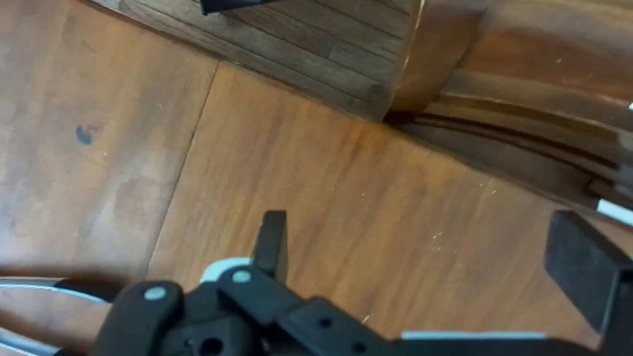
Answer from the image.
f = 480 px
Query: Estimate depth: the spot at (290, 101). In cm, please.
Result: About 45.0 cm
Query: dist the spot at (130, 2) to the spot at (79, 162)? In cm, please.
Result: About 86.9 cm
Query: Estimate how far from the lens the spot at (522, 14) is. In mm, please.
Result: About 252 mm
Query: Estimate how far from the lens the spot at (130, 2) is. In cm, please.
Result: About 120.8 cm
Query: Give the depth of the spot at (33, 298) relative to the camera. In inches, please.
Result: About 20.4 in
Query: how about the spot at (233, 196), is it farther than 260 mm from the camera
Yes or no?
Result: Yes
